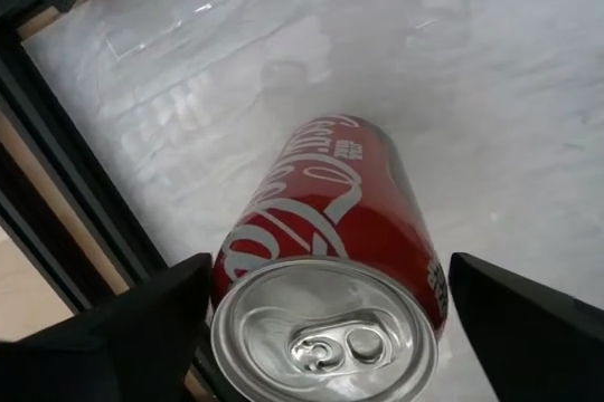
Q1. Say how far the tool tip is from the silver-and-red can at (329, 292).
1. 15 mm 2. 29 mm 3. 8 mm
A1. 2

